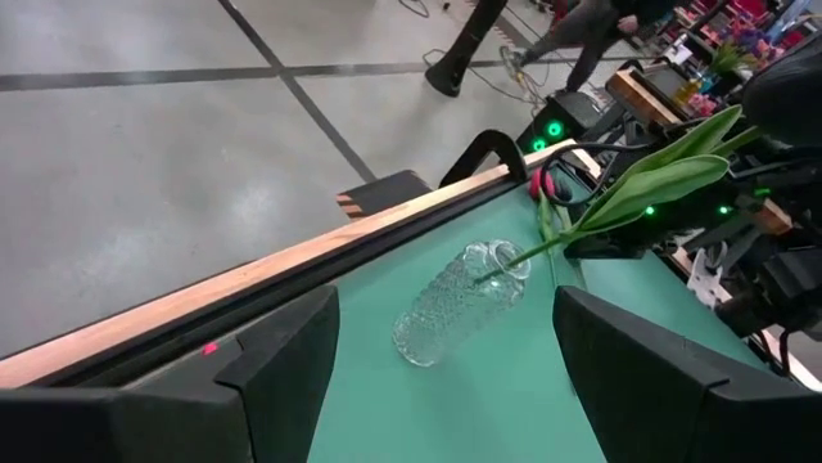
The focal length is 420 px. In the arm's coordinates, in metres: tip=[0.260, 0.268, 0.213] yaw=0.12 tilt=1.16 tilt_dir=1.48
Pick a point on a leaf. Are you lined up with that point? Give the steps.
Leaf: pixel (660, 185)
Going straight down, the gripper lands: below the picture
Offset right in the picture ≈ 0.092 m
Offset up in the picture ≈ 0.072 m
Picture right, in the arm's axes = (cos(yaw), sin(yaw)) = (cos(0.12), sin(0.12)) = (0.993, 0.120)
Picture up, in the arm's axes = (-sin(yaw), cos(yaw)) = (-0.120, 0.993)
Move = offset right × picture right + offset up × picture up = 0.092 × (0.993, 0.120) + 0.072 × (-0.120, 0.993) = (0.083, 0.083) m
New position = tip + move = (0.260, 0.268) + (0.083, 0.083) = (0.343, 0.351) m
Distance to move = √(0.083² + 0.083²) = 0.117 m
Lined up (within 0.02 m)? 0.117 ≥ 0.02, so no
